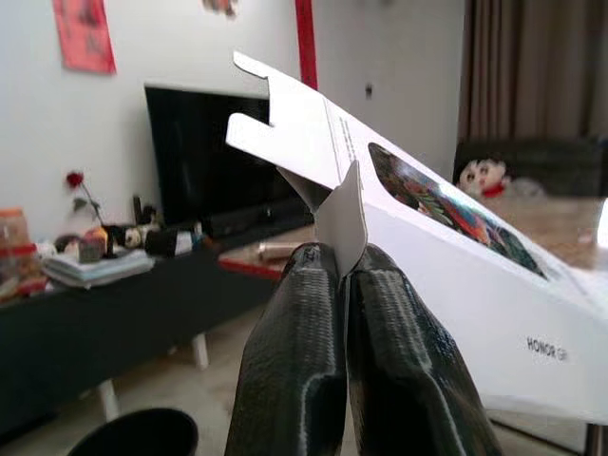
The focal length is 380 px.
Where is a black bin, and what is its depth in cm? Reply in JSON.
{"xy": [134, 436], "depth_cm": 89.7}
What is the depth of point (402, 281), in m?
0.071
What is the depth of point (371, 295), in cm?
6.8
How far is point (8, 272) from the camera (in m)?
1.062
